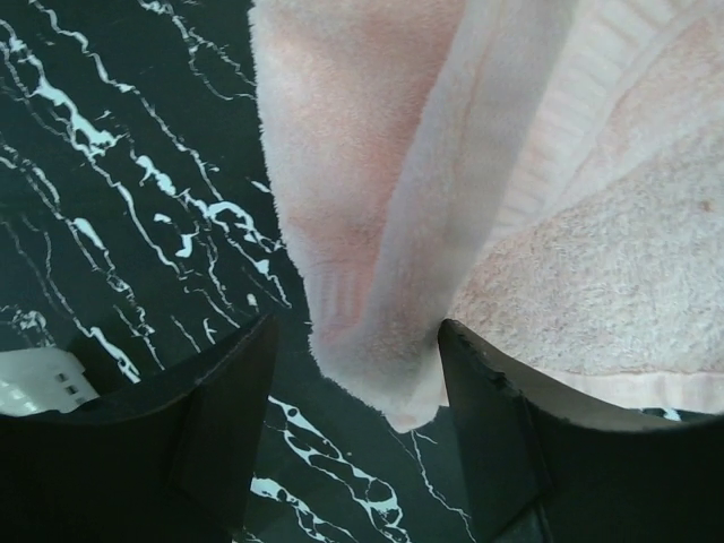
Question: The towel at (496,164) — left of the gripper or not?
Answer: No

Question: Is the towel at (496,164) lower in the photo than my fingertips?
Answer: No

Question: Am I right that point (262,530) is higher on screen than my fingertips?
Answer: No

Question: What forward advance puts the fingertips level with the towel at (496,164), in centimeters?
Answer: 4 cm

